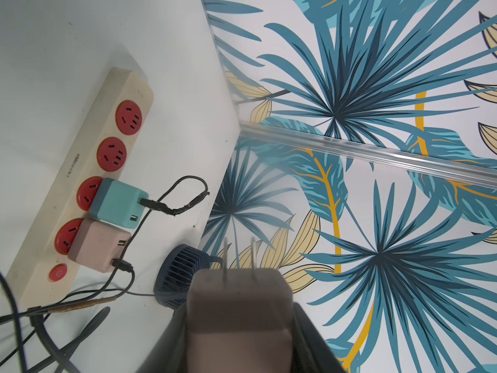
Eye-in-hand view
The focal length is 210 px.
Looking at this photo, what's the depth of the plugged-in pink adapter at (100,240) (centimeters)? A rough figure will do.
21
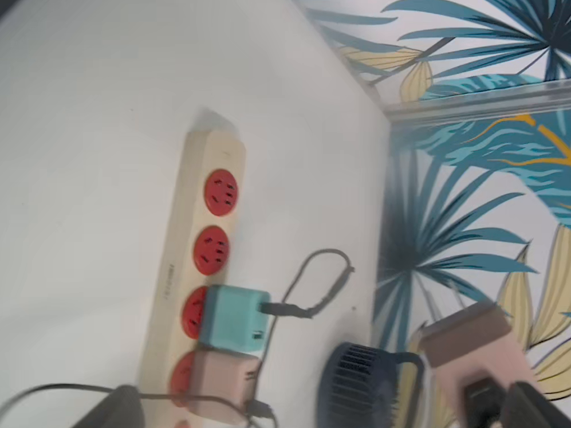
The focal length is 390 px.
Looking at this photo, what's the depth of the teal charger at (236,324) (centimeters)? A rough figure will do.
28
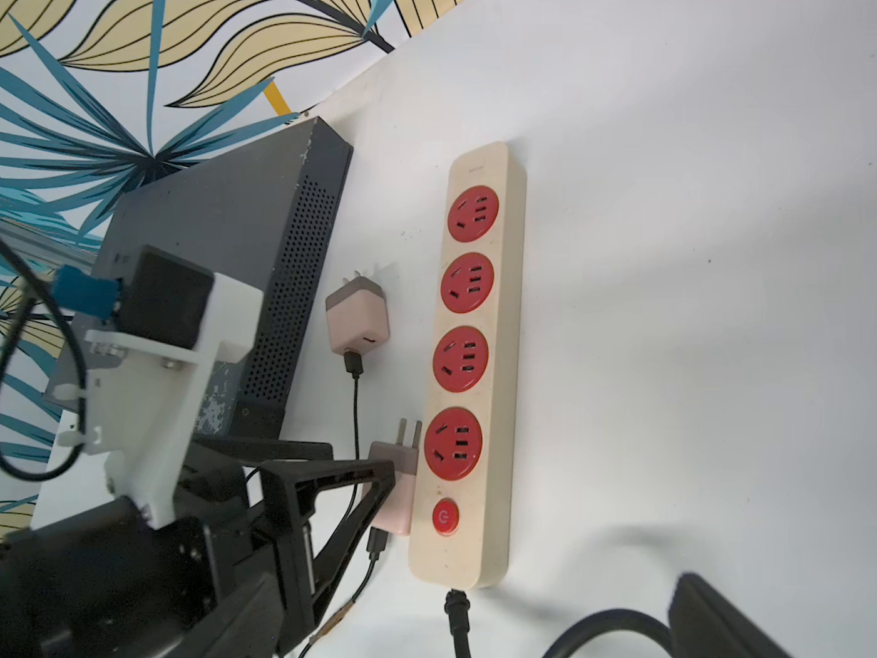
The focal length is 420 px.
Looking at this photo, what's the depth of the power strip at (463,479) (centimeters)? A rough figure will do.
22
